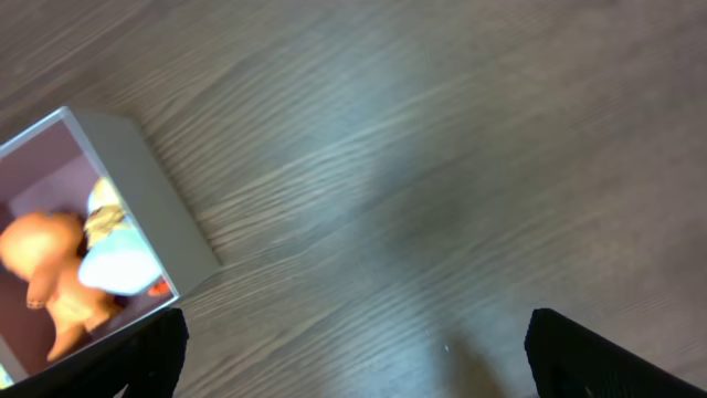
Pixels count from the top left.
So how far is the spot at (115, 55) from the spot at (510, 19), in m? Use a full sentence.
As the crow flies, the spot at (115, 55) to the spot at (510, 19) is 0.415 meters.
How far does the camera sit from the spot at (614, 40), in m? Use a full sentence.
The photo places the spot at (614, 40) at a depth of 0.346 meters.
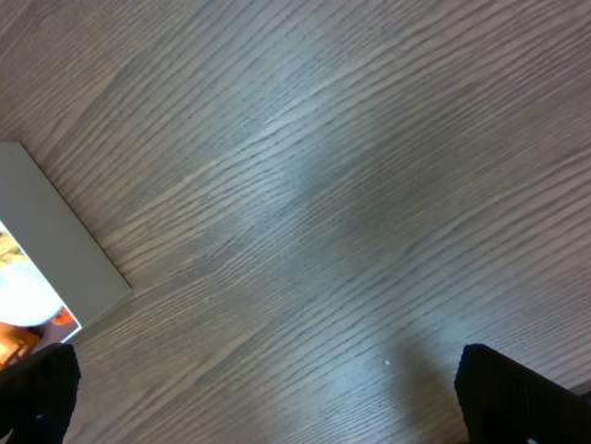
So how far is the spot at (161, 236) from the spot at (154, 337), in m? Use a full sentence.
As the crow flies, the spot at (161, 236) to the spot at (154, 337) is 0.112 meters.
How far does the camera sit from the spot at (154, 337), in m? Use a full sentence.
The photo places the spot at (154, 337) at a depth of 0.414 meters.
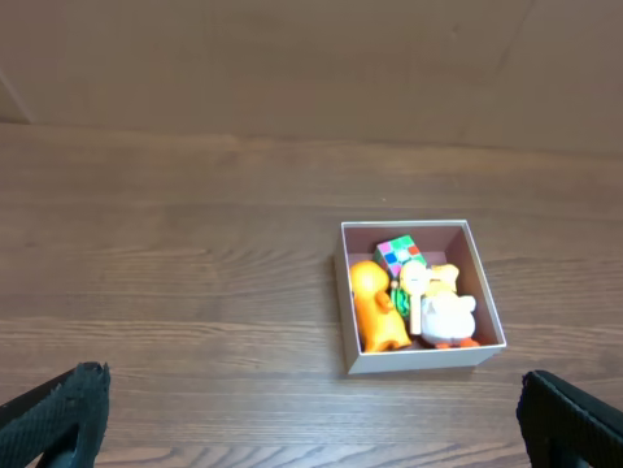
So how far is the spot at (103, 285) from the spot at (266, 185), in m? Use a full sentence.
As the crow flies, the spot at (103, 285) to the spot at (266, 185) is 0.304 meters.
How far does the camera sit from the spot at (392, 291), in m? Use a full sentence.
The photo places the spot at (392, 291) at a depth of 0.597 meters.
